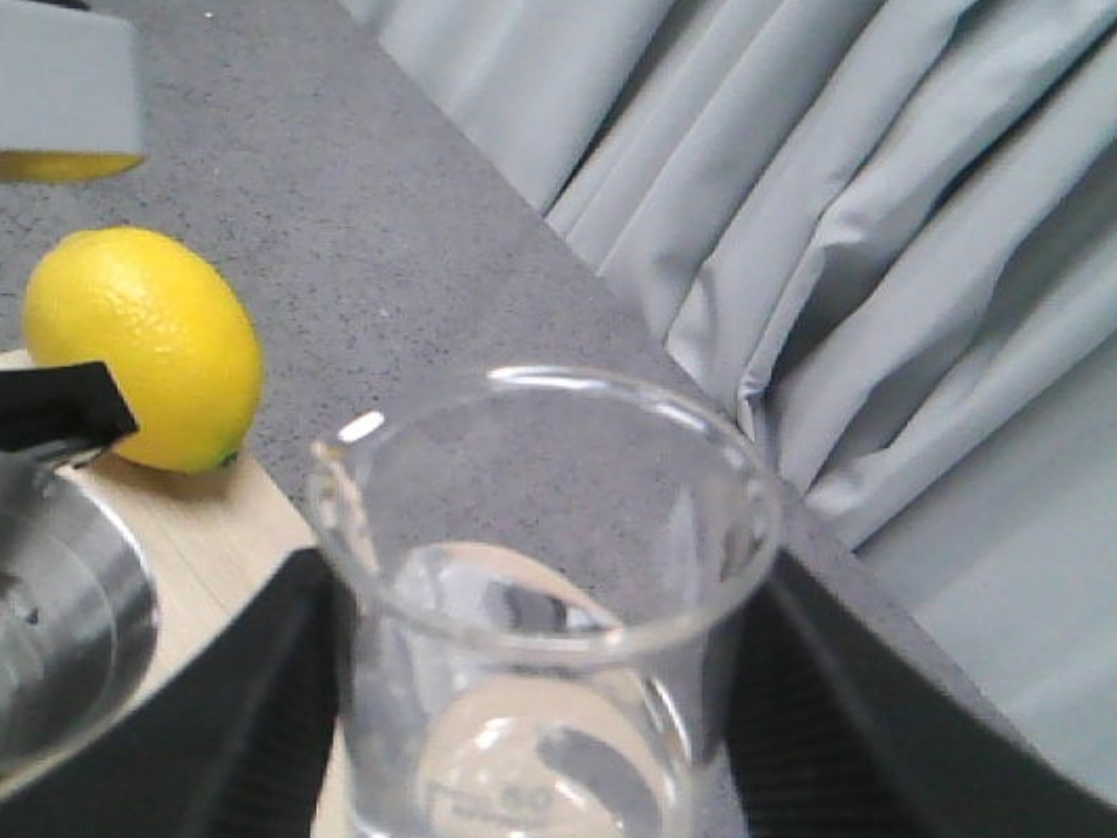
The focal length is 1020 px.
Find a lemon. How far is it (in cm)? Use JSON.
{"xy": [122, 296], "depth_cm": 31.1}
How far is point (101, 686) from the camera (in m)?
0.132
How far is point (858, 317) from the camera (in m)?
0.568
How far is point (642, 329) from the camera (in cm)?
65.4
